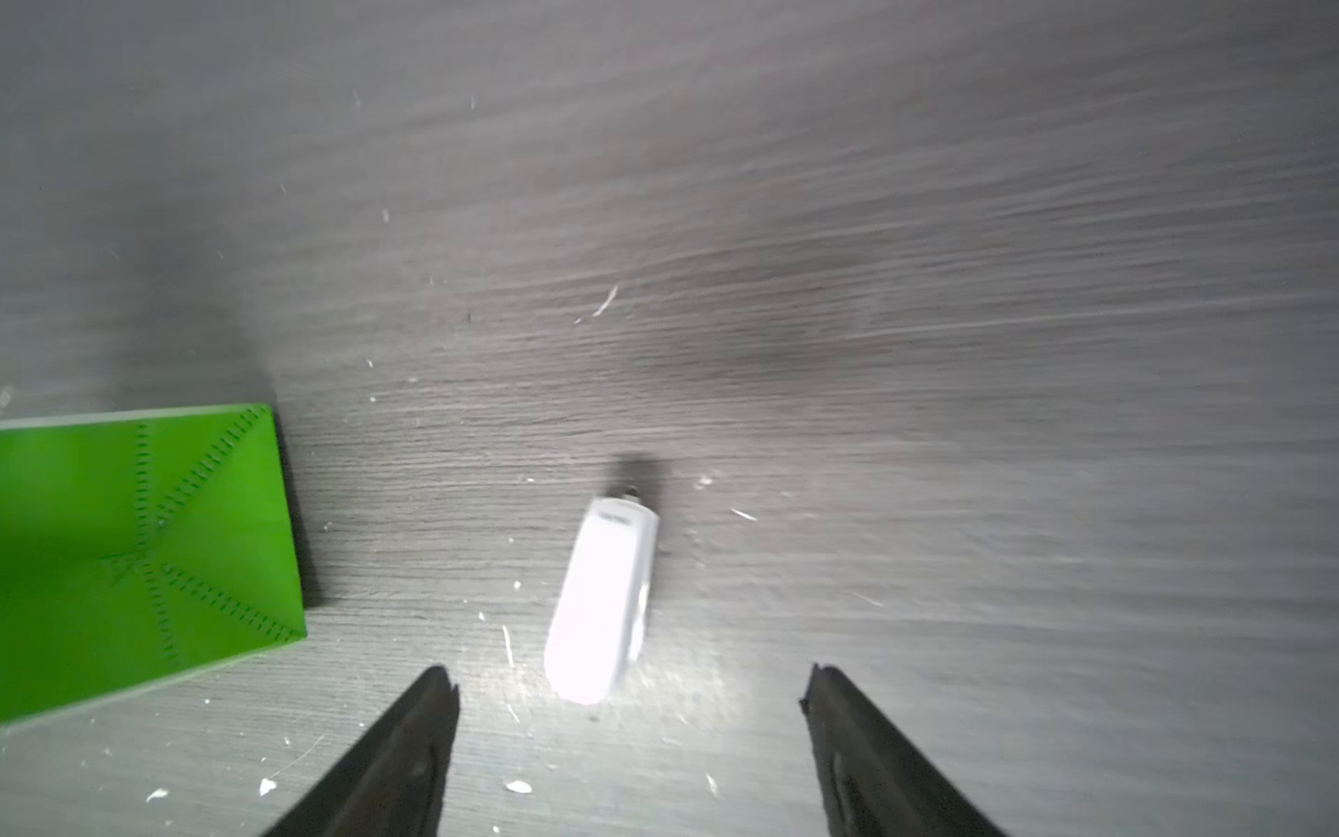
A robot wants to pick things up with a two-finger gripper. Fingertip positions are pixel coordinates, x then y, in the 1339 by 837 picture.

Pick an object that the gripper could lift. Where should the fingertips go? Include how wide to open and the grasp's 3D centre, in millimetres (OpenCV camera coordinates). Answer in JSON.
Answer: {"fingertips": [[559, 557], [679, 596]], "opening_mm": 47, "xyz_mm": [-10, 53, 172]}

